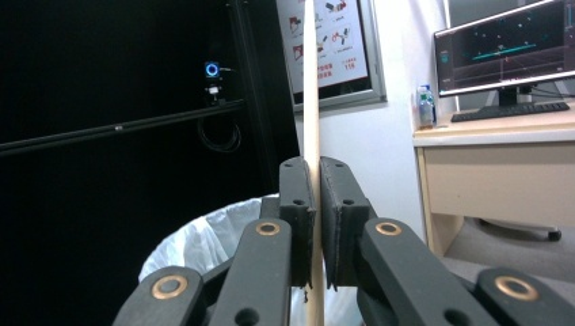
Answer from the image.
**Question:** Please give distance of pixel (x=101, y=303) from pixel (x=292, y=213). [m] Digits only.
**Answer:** 1.49

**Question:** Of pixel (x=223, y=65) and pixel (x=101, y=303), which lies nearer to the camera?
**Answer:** pixel (x=101, y=303)

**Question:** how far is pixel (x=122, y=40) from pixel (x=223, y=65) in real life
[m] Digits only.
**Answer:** 0.48

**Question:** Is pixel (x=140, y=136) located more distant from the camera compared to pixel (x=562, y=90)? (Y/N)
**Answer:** N

